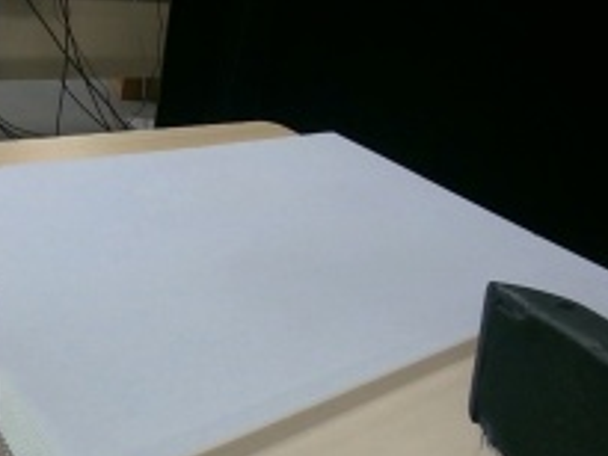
- the spot at (164, 454) depth estimate: 27.4 cm.
- nearer item, the spot at (54, 217) vs the spot at (354, 193): The spot at (54, 217).
- larger camera distance the spot at (360, 353) or the spot at (1, 93): The spot at (1, 93).
- range to the spot at (235, 108): 147.9 cm.
- line length the spot at (54, 217) to the spot at (384, 383): 24.7 cm.
